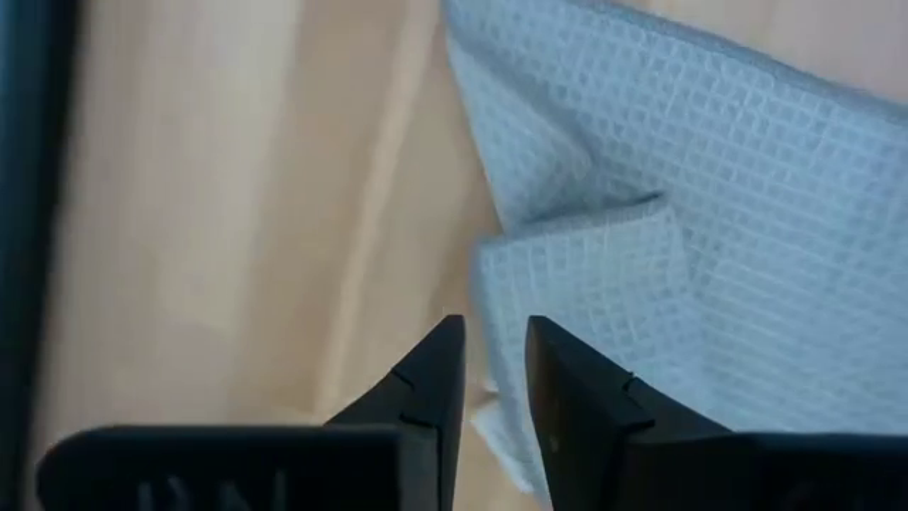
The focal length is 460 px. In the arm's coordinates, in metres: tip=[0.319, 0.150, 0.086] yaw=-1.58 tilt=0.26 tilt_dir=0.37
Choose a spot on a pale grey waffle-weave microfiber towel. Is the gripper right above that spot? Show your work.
Pale grey waffle-weave microfiber towel: at (698, 171)
Spot straight below the gripper: (502, 288)
Gap right in the picture ≈ 0.079 m
Gap up in the picture ≈ 0.047 m
Picture right, in the arm's axes = (cos(yaw), sin(yaw)) = (cos(-1.58), sin(-1.58)) = (-0.009, -1.000)
Picture up, in the arm's axes = (-sin(yaw), cos(yaw)) = (1.000, -0.009)
Move = gap right × picture right + gap up × picture up = 0.079 × (-0.009, -1.000) + 0.047 × (1.000, -0.009) = (0.046, -0.079) m
New position = tip + move = (0.319, 0.150) + (0.046, -0.079) = (0.365, 0.071) m
Length of the move = √(0.046² + (-0.079)²) = 0.091 m
Lined up (within 0.02 m)? 0.091 ≥ 0.02, so no
